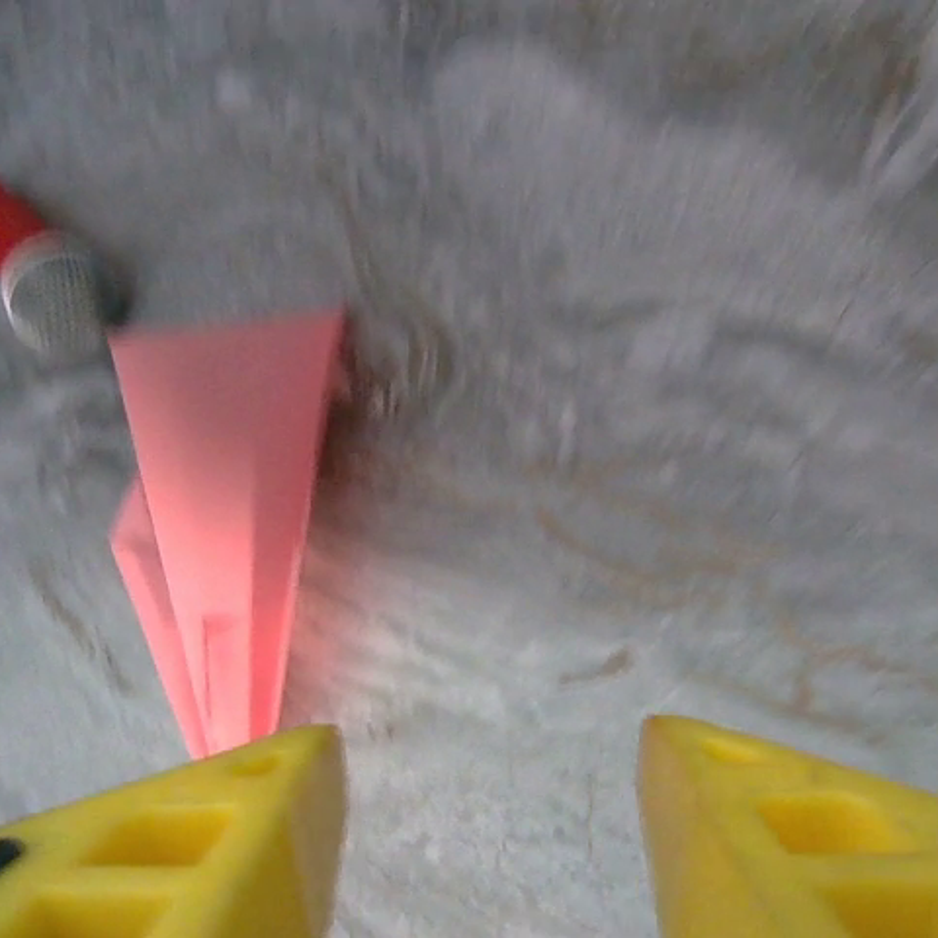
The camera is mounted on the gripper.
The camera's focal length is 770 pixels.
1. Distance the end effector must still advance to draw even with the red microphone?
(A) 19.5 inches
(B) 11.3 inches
B
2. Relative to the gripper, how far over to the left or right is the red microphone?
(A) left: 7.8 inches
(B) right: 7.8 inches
A
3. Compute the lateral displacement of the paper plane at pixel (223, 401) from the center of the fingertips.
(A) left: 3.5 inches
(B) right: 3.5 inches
A
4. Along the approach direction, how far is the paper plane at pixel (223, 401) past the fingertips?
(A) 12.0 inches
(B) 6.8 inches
B
